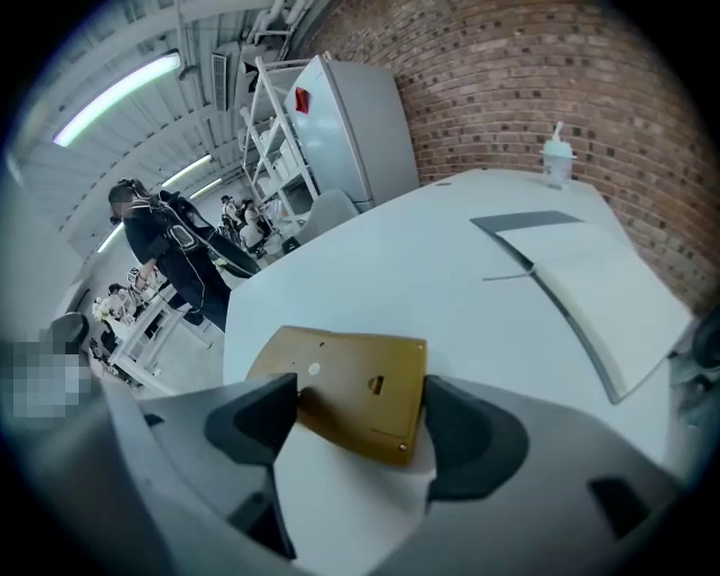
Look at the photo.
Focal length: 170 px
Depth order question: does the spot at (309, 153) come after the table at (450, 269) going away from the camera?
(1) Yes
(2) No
1

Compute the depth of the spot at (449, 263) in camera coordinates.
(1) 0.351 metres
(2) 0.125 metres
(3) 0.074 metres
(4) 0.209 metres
4

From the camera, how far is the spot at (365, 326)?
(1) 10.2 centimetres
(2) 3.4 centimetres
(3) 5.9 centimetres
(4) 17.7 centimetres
4

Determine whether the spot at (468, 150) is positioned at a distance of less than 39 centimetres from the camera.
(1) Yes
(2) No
2

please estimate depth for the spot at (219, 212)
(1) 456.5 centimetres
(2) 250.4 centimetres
1

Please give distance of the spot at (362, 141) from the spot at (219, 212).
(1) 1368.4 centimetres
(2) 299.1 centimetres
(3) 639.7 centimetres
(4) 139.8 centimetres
3

